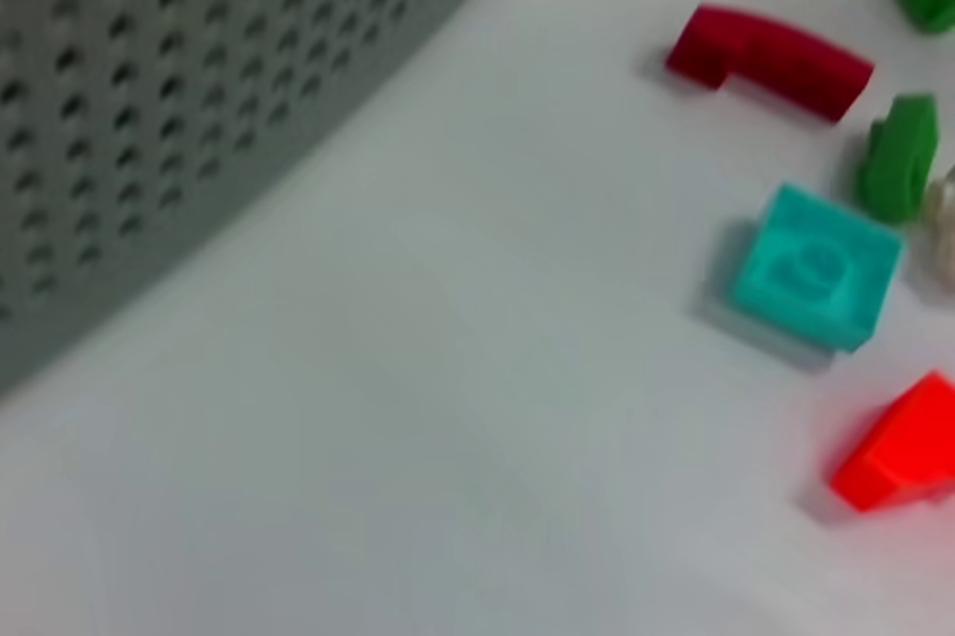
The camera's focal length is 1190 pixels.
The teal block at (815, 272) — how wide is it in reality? ~0.033 meters
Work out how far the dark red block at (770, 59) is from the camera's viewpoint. ~0.314 meters
